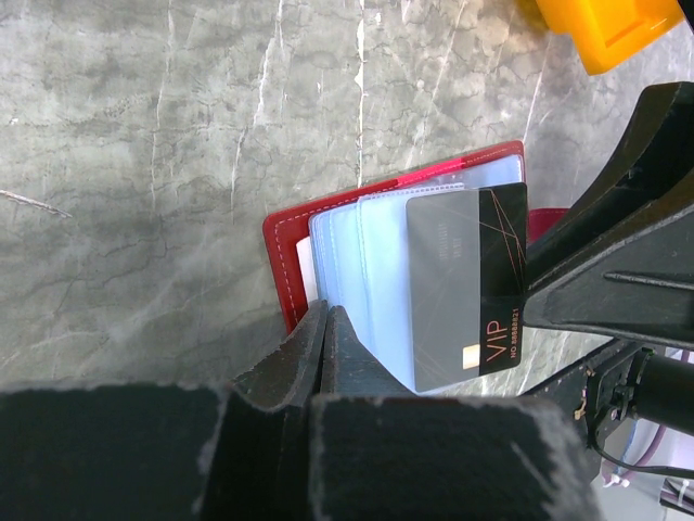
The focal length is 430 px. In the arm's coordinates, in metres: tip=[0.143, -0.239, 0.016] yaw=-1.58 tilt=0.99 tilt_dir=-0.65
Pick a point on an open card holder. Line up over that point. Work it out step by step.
Open card holder: pixel (284, 253)
Where the gripper would land: (315, 309)
Error right in the image ≈ -0.014 m
Error up in the image ≈ 0.022 m
Image right, in the arm's axes = (cos(yaw), sin(yaw)) = (cos(-1.58), sin(-1.58)) = (-0.009, -1.000)
Image up, in the arm's axes = (-sin(yaw), cos(yaw)) = (1.000, -0.009)
Move = error right * image right + error up * image up = -0.014 * (-0.009, -1.000) + 0.022 * (1.000, -0.009) = (0.022, 0.014) m
Goal = tip + move = (0.143, -0.239) + (0.022, 0.014) = (0.165, -0.225) m
Length of the move = sqrt(0.022^2 + 0.014^2) = 0.026 m
Lined up before the move (within 0.02 m)? 0.026 >= 0.02, so no
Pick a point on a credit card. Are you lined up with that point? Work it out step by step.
Credit card: pixel (466, 282)
Where the gripper would land: (315, 309)
Error right in the image ≈ 0.046 m
Error up in the image ≈ 0.009 m
Image right, in the arm's axes = (cos(yaw), sin(yaw)) = (cos(-1.58), sin(-1.58)) = (-0.009, -1.000)
Image up, in the arm's axes = (-sin(yaw), cos(yaw)) = (1.000, -0.009)
Move = error right * image right + error up * image up = 0.046 * (-0.009, -1.000) + 0.009 * (1.000, -0.009) = (0.009, -0.046) m
Goal = tip + move = (0.143, -0.239) + (0.009, -0.046) = (0.152, -0.285) m
Length of the move = sqrt(0.009^2 + (-0.046)^2) = 0.047 m
Lined up (within 0.02 m)? 0.047 >= 0.02, so no
